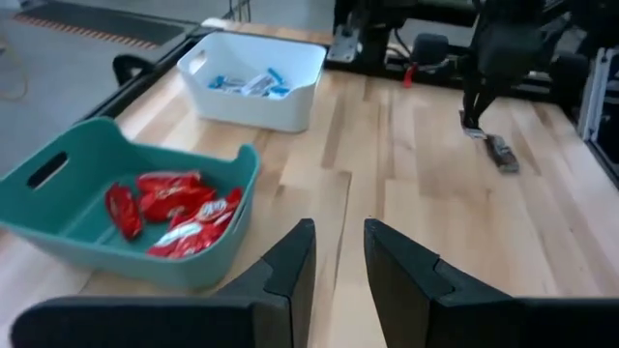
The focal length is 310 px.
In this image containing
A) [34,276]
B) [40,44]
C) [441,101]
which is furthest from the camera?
[40,44]

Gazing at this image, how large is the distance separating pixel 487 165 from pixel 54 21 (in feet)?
12.123

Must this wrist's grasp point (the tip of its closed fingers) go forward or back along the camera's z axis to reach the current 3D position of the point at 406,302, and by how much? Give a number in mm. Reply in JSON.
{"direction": "back", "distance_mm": 39}

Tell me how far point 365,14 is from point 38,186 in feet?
1.697

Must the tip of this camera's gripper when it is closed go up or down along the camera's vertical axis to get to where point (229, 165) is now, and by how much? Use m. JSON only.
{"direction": "up", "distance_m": 0.031}

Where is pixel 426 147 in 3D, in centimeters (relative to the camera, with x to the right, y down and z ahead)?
(16.9, -4.4, 46.3)

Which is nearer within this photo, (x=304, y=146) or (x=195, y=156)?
(x=195, y=156)

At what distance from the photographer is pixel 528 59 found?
0.297 m

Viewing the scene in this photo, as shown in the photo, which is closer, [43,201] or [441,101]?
[43,201]

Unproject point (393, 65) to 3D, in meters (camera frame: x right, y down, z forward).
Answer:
(0.156, -0.216, 0.604)

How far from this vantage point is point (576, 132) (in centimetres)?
51.7

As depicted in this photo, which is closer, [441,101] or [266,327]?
[266,327]

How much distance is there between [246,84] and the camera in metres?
0.496

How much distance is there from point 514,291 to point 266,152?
0.326 meters

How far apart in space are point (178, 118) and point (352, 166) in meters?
0.273

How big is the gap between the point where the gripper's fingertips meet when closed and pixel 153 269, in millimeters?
192

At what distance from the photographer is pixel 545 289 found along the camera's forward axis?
31.2cm

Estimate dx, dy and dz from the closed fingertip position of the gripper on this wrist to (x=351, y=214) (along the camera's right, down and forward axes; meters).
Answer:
(0.036, 0.024, 0.255)

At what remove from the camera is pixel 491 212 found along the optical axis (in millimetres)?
381

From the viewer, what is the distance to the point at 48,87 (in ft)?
6.668

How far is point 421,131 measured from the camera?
0.491 metres

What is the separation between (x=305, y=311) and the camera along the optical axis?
0.077 metres

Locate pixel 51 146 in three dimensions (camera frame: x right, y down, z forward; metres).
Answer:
(-0.253, -0.030, 0.301)

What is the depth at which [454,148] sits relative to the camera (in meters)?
0.466

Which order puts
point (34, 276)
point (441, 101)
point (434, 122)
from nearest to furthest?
point (34, 276) < point (434, 122) < point (441, 101)

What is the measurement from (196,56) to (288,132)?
20.5 cm

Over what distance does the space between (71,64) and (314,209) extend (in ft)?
8.951
